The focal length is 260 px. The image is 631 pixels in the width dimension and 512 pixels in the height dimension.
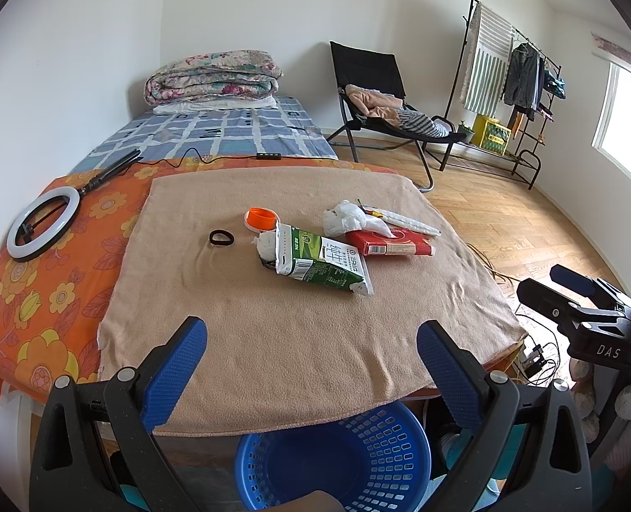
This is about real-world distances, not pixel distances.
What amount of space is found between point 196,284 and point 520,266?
1.385 m

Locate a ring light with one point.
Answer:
(42, 223)

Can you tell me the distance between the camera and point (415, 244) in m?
0.410

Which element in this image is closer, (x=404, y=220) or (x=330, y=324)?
(x=330, y=324)

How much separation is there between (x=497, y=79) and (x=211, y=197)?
2213mm

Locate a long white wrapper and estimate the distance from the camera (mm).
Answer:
(410, 223), 507 mm

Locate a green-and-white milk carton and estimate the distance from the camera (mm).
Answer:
(323,266), 335 mm

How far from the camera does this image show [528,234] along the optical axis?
1.279 metres

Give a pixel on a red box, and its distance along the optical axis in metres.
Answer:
(388, 246), 0.389 metres

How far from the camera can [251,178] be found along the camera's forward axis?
54.1 cm

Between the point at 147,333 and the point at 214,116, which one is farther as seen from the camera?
the point at 214,116

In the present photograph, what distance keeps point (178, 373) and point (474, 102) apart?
2.191 metres

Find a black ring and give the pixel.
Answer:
(221, 237)

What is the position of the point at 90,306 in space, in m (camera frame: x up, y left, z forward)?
(-0.079, 0.327, 0.270)

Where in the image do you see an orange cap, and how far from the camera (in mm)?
(261,217), 403 mm

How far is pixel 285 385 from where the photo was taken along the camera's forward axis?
10.15 inches

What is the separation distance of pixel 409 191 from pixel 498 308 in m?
0.377

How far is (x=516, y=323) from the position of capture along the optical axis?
14.41 inches

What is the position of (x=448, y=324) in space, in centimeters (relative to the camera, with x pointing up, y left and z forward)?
(-10.5, -20.3, 35.0)

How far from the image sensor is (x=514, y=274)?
96.3 centimetres

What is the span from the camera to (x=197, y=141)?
0.770 m

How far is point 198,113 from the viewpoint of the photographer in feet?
3.453
